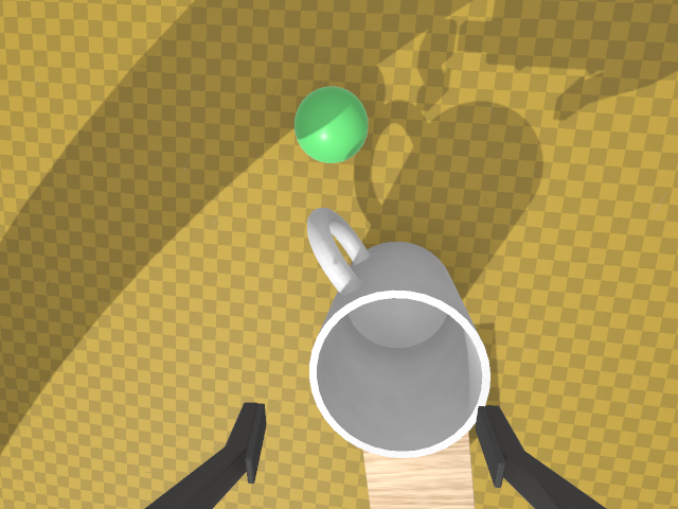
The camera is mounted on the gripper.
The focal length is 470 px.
Query: In terms of distance to the camera, which is greater: the mug located at <393, 347> or the ball located at <331, 124>?
Result: the mug
Query: the depth at the surface at <186, 52>? A rough figure will do.
Result: ~274mm
Query: how far away is the surface at <632, 231> from the camera in this shot
A rough figure will do.
Result: ~264mm
Query: How far does the camera sit from the surface at <358, 224>? A rough figure will do.
Result: ~281mm
Query: Guess how far the surface at <436, 352> is from the lens. A rough figure will do.
Result: ~258mm
